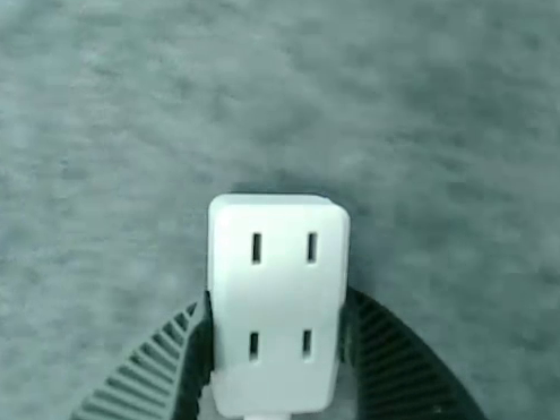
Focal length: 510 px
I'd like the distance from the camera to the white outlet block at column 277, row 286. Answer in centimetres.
11.4cm

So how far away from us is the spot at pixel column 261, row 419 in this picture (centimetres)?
12.0cm

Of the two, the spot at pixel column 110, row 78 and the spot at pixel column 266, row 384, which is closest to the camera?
the spot at pixel column 266, row 384

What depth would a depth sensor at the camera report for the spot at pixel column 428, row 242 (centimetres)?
15.0cm

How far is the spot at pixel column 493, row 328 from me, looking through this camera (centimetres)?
15.1cm

